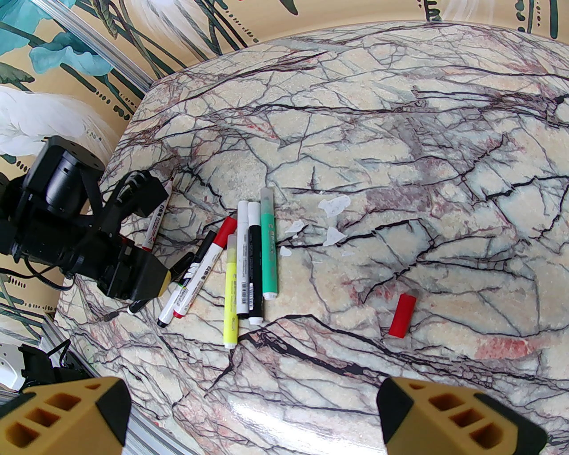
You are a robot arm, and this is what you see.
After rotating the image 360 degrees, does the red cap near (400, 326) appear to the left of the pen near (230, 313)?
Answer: no
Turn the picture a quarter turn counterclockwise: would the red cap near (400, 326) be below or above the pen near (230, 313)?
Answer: above
